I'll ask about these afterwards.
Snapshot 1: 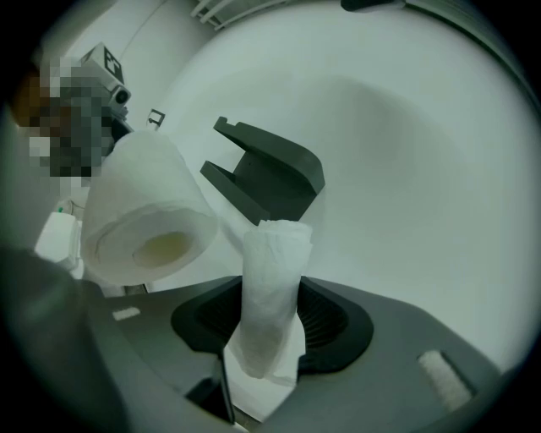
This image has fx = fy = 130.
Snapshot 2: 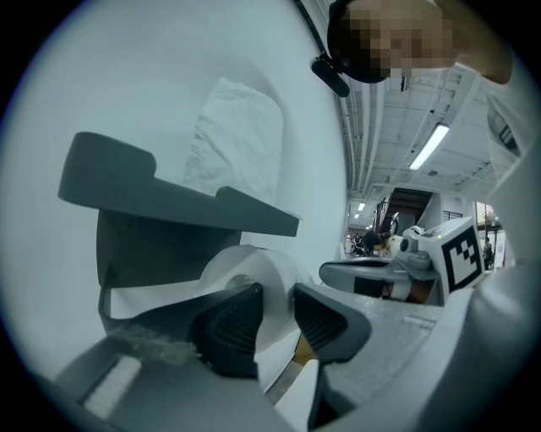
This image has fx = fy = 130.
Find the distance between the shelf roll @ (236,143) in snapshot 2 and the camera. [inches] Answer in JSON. {"estimate_in": 2.8}
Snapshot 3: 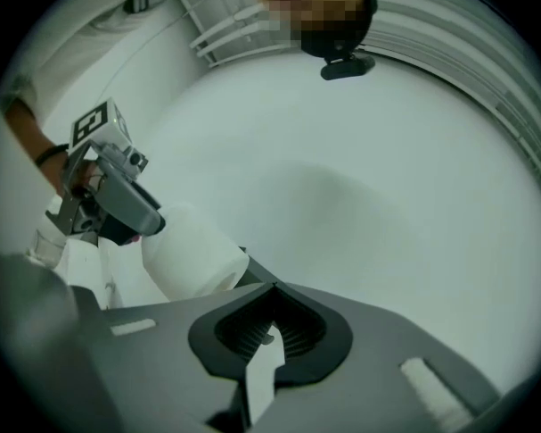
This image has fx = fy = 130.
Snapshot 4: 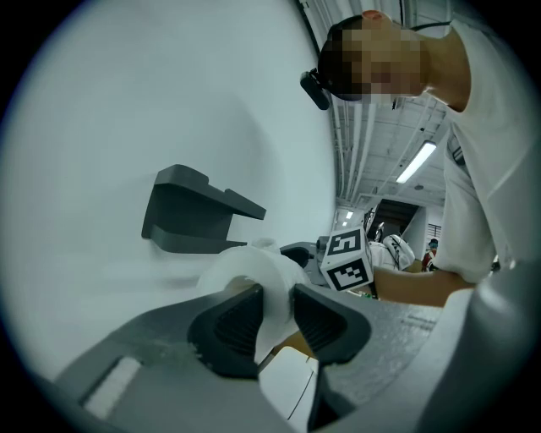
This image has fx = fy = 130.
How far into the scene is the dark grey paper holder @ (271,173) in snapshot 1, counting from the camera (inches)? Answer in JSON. {"estimate_in": 8.4}
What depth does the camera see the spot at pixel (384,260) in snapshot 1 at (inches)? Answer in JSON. {"estimate_in": 5.2}
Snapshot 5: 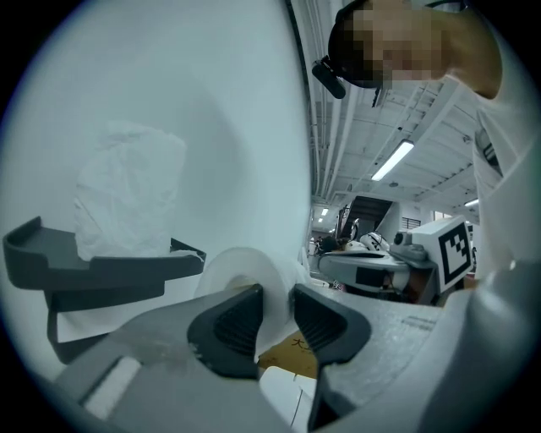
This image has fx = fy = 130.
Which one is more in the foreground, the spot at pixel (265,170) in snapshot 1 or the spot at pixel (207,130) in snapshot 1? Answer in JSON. {"estimate": "spot at pixel (265,170) in snapshot 1"}
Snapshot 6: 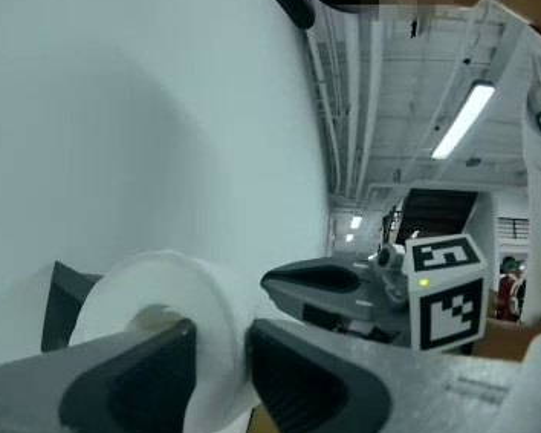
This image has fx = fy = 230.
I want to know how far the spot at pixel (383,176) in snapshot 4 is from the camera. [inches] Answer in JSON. {"estimate_in": 82.2}
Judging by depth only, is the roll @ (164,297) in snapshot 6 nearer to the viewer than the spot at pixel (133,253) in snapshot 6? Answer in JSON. {"estimate": true}
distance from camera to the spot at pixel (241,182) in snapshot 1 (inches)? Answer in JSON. {"estimate_in": 9.5}
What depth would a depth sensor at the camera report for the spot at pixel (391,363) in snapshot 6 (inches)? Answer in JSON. {"estimate_in": 2.6}
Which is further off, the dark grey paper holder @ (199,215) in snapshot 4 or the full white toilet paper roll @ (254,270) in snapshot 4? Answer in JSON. {"estimate": "dark grey paper holder"}
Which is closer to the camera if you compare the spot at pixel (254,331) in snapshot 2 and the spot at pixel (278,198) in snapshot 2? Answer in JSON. {"estimate": "spot at pixel (254,331) in snapshot 2"}
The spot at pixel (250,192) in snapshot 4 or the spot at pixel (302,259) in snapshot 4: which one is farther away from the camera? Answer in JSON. {"estimate": "spot at pixel (250,192) in snapshot 4"}
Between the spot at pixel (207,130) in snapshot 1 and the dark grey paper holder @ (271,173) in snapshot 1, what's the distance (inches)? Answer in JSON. {"estimate_in": 10.8}
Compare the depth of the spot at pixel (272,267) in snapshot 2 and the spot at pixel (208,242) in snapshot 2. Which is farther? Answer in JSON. {"estimate": "spot at pixel (208,242) in snapshot 2"}
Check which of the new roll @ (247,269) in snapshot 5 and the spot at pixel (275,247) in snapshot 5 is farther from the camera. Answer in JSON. {"estimate": "spot at pixel (275,247) in snapshot 5"}
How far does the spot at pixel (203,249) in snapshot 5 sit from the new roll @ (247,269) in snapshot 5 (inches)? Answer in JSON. {"estimate_in": 6.8}
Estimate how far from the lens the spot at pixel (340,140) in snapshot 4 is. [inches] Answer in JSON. {"estimate_in": 57.0}
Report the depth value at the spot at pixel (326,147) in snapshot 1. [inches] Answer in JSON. {"estimate_in": 6.9}
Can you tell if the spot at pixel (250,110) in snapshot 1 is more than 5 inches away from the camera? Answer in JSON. {"estimate": true}
